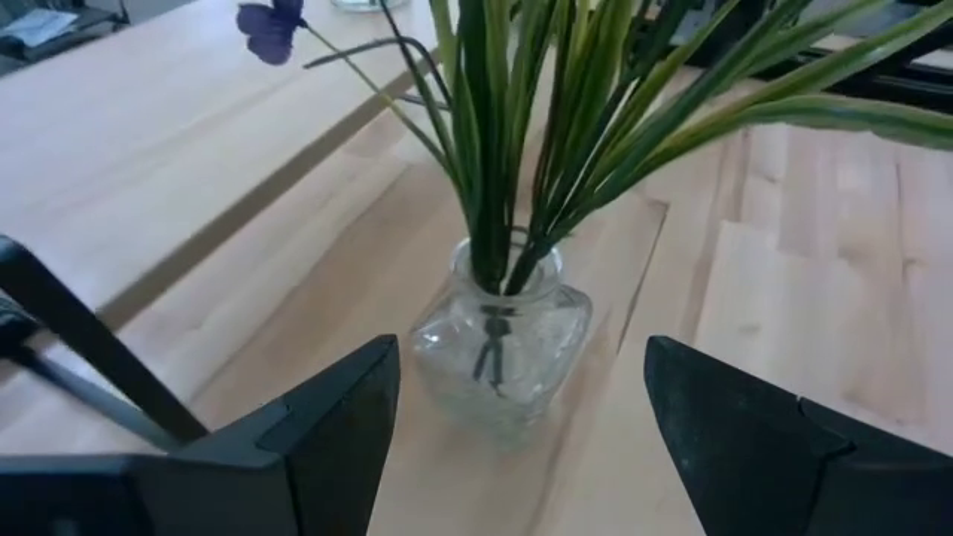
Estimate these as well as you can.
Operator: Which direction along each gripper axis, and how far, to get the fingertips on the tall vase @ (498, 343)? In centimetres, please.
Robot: left by 0.3 centimetres; down by 4.0 centimetres; forward by 8.1 centimetres
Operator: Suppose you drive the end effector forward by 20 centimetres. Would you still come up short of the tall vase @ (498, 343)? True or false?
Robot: false
